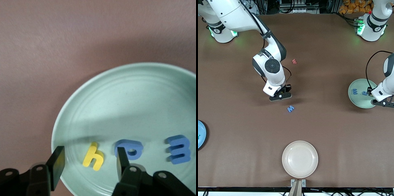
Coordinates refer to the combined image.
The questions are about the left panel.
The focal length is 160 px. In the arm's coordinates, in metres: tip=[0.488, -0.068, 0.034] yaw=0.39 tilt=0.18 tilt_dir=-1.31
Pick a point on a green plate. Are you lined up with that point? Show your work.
Green plate: pixel (144, 94)
Going straight down, the gripper lands at: (92, 141)
Error right in the picture ≈ 0.061 m
Error up in the picture ≈ 0.061 m
Picture right, in the arm's axes = (cos(yaw), sin(yaw)) = (cos(0.39), sin(0.39)) = (0.925, 0.380)
Picture up, in the arm's axes = (-sin(yaw), cos(yaw)) = (-0.380, 0.925)
Move = error right × picture right + error up × picture up = 0.061 × (0.925, 0.380) + 0.061 × (-0.380, 0.925) = (0.033, 0.080) m
New position = tip + move = (0.488, -0.068) + (0.033, 0.080) = (0.521, 0.012) m
Length of the move = √(0.033² + 0.080²) = 0.087 m
Lined up (within 0.02 m)? 0.087 ≥ 0.02, so no
